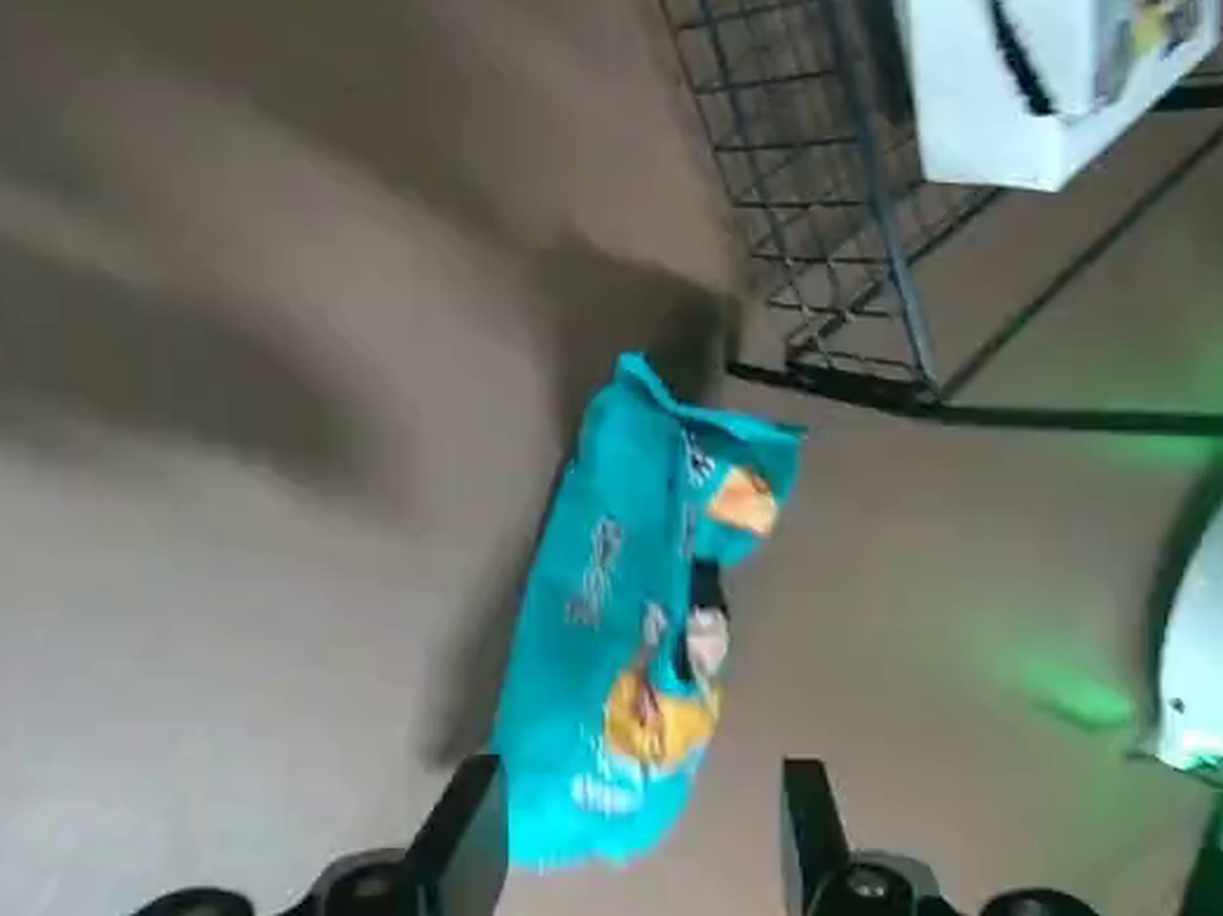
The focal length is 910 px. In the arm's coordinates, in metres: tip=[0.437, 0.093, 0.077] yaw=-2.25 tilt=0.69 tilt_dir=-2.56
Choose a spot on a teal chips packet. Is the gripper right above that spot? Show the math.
Teal chips packet: at (636, 614)
Spot straight below the gripper: (471, 639)
Error right in the picture ≈ 0.024 m
Error up in the picture ≈ 0.012 m
Picture right, in the arm's axes = (cos(yaw), sin(yaw)) = (cos(-2.25), sin(-2.25)) = (-0.628, -0.778)
Picture up, in the arm's axes = (-sin(yaw), cos(yaw)) = (0.778, -0.628)
Move = error right * picture right + error up * picture up = 0.024 * (-0.628, -0.778) + 0.012 * (0.778, -0.628) = (-0.006, -0.026) m
New position = tip + move = (0.437, 0.093) + (-0.006, -0.026) = (0.431, 0.067) m
Length of the move = sqrt((-0.006)^2 + (-0.026)^2) = 0.027 m
Lined up (within 0.02 m)? 0.027 >= 0.02, so no
